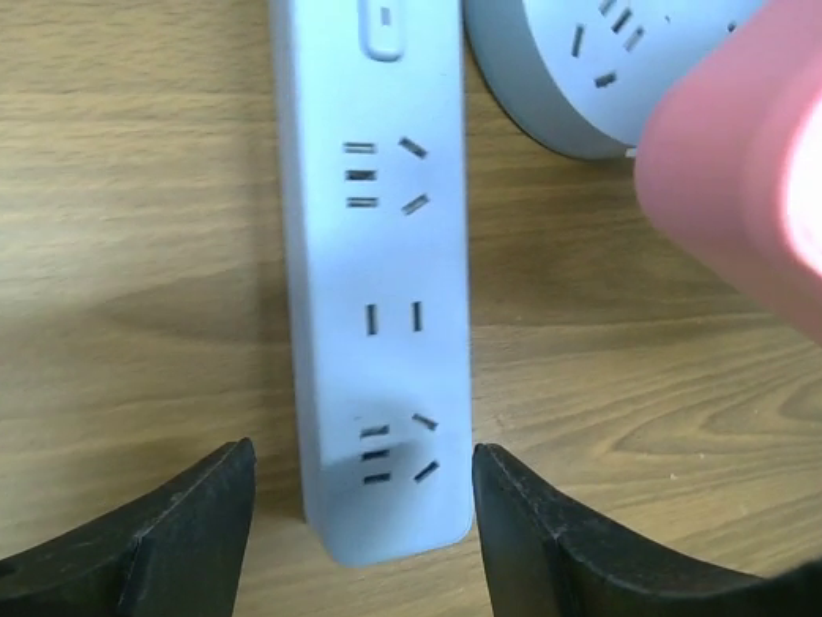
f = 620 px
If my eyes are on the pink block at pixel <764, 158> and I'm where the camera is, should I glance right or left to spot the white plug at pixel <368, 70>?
left
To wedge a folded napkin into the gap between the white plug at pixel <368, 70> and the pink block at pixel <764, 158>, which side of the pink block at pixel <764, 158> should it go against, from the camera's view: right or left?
left
